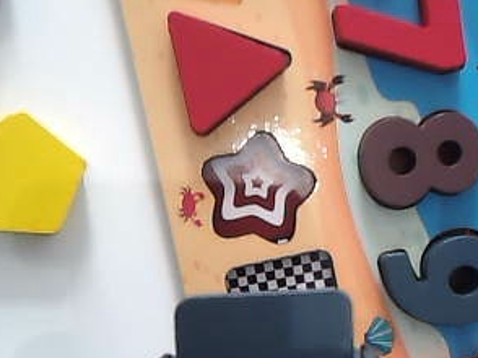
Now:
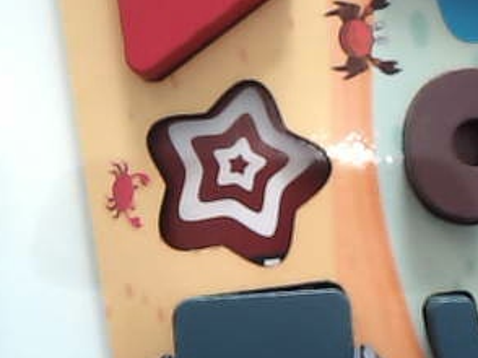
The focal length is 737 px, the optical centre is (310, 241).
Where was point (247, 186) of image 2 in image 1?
[264, 195]
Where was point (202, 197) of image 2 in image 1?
[236, 204]
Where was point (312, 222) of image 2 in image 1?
[307, 214]
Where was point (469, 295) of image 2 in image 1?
[404, 251]
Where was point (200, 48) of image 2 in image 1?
[232, 114]
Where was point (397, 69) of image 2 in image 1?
[351, 119]
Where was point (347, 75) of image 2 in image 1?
[321, 124]
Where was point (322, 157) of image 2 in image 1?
[310, 174]
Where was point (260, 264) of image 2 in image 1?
[276, 243]
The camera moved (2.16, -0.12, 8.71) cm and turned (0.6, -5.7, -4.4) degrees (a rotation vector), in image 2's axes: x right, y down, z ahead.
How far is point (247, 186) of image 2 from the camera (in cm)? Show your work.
Match in image 1: (264, 195)
Lens distortion: small
Corrected for the turn = (264, 195) rotated by (-0.6, 5.7, 4.4) degrees = (341, 202)
Parallax in x = 341 - 247 = 94 px
Pixels from centre = 341 - 310 = 31 px
Depth = (focal length · move right - pixels from centre · move ahead) / parallax = (737 · 2.16 - 31 · 8.71) / 94 = (1591.92 - 270.01) / 94 = 1321.91 / 94 = 14.1 cm
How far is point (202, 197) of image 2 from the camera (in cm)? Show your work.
Match in image 1: (236, 204)
Lens distortion: small
Corrected for the turn = (236, 204) rotated by (-0.6, 5.7, 4.4) degrees = (312, 209)
Parallax in x = 312 - 202 = 110 px
Pixels from centre = 312 - 310 = 2 px
Depth = (focal length · move right - pixels from centre · move ahead) / parallax = (737 · 2.16 - 2 · 8.71) / 110 = (1591.92 - 17.42) / 110 = 1574.5 / 110 = 14.3 cm
